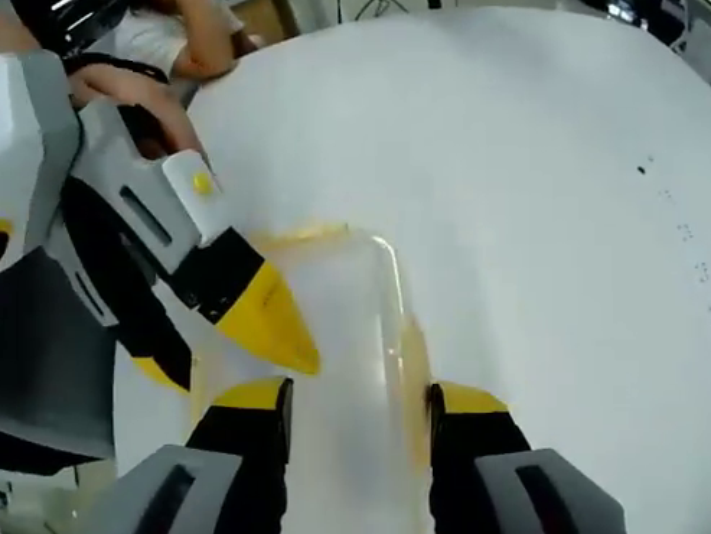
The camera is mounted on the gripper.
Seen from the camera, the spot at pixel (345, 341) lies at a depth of 8.3 inches.
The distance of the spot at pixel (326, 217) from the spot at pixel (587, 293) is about 8.8 inches.
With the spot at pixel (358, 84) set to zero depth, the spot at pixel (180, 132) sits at -9.8 inches.
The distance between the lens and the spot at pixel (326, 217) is 10.2 inches.
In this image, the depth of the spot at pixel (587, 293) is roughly 7.1 inches.
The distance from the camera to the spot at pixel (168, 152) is 3.8 inches.
